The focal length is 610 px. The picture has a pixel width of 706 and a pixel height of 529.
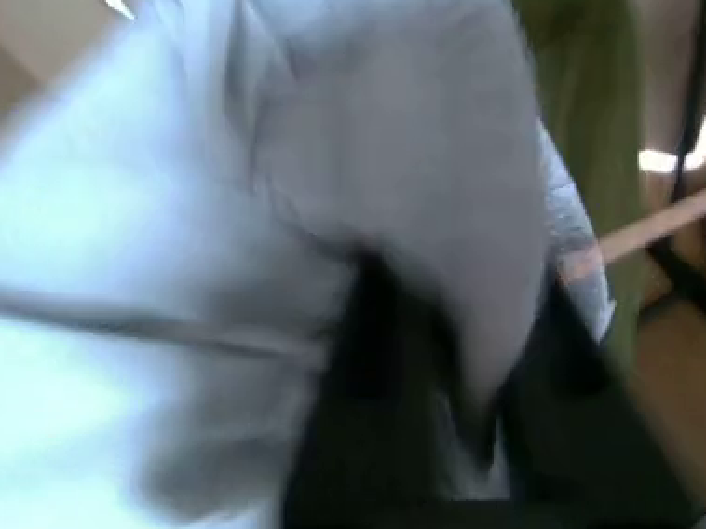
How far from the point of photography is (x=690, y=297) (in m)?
1.106

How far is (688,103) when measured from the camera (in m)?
1.025

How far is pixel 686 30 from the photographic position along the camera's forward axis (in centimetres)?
88.8

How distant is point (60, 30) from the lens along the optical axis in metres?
0.539

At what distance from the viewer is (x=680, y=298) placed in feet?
3.662

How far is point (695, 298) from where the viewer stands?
109.8 cm

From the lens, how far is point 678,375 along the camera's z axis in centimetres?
105.6

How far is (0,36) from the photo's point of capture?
535mm
